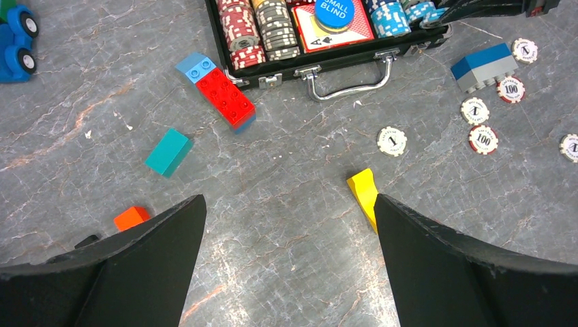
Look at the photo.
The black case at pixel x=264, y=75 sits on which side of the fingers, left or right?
left

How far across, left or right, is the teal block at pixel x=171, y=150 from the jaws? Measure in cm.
left by 13.4 cm

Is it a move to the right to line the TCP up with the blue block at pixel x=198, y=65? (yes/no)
no

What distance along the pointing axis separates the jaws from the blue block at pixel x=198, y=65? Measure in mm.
211 mm

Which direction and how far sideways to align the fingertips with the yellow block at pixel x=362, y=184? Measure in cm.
right by 8.3 cm

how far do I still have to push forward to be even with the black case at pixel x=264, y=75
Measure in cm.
21.9 cm

